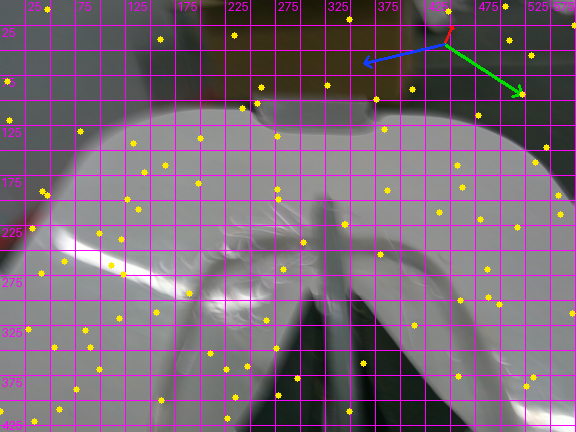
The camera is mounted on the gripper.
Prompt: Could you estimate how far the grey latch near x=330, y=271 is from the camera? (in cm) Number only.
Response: 9.5

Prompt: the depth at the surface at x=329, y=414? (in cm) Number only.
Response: 7.0

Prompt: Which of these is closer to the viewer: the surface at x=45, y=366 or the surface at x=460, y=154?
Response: surface at x=45, y=366

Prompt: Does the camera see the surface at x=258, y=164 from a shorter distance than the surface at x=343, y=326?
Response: no

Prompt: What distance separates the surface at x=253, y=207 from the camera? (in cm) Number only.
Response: 16.5

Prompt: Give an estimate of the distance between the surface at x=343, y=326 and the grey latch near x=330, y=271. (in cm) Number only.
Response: 1.7

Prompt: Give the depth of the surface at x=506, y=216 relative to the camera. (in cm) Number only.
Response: 15.8

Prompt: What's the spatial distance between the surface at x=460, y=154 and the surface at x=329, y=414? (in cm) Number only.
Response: 15.3

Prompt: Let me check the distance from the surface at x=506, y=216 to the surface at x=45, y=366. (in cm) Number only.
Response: 17.5

